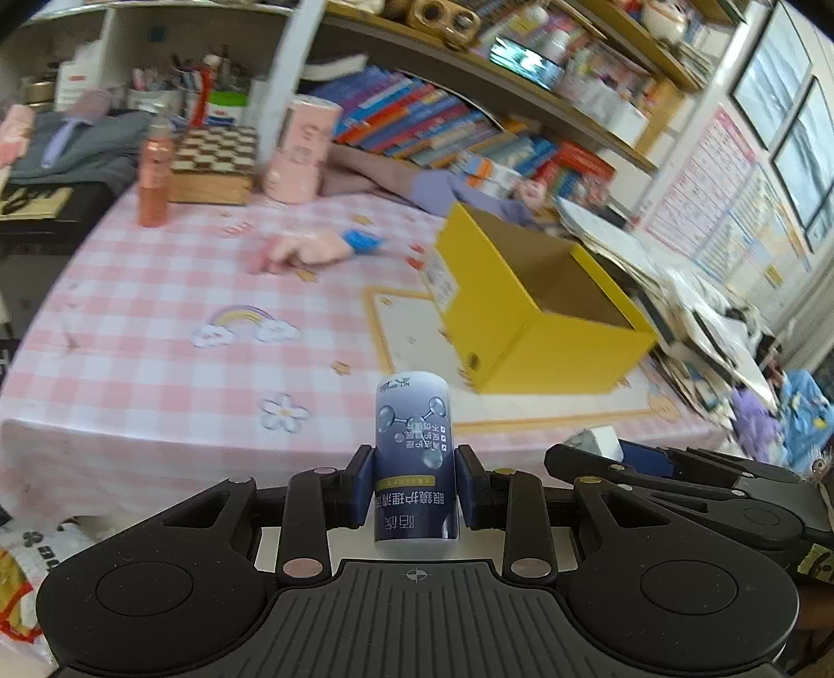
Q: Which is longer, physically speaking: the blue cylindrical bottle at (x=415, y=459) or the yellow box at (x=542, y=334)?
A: The yellow box.
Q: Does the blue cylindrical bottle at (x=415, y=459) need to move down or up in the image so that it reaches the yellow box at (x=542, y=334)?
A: Up.
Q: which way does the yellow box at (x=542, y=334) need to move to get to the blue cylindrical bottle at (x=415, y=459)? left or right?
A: Left.
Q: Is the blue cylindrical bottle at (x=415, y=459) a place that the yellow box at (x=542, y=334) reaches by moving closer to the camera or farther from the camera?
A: Closer.
